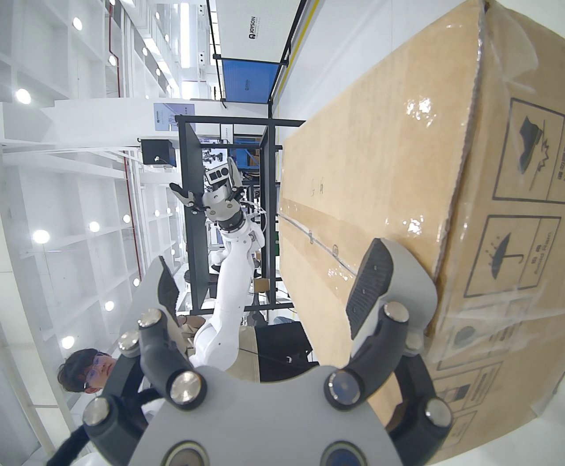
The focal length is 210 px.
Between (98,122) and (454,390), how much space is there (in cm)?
419.0

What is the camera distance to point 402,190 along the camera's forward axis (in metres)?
0.093

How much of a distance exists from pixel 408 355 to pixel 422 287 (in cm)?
2.4

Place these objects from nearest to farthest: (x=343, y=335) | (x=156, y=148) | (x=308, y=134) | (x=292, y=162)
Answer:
(x=343, y=335), (x=308, y=134), (x=292, y=162), (x=156, y=148)

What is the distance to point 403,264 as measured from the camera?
0.081 metres

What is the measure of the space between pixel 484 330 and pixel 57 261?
4531mm

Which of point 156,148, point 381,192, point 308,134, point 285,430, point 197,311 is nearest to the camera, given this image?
point 285,430

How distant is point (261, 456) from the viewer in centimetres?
4.3

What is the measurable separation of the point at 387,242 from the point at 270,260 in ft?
2.618

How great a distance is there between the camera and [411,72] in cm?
8.4

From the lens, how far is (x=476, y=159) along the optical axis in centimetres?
6.4

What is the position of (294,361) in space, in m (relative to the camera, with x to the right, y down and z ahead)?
(0.086, 0.647, 1.056)

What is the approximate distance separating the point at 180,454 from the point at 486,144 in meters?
0.117

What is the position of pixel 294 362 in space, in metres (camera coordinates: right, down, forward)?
(0.086, 0.650, 1.056)

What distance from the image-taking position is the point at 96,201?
3.799 meters

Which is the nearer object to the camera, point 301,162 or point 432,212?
point 432,212

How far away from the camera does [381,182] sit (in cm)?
10.8

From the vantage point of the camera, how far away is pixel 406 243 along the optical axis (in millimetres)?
93

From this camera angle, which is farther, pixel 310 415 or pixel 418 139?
pixel 418 139

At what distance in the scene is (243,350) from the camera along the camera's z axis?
99.5cm

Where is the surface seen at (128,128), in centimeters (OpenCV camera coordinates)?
(-218.5, -151.7, 299.5)

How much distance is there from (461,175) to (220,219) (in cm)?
43.3

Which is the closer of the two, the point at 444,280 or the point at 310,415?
the point at 310,415
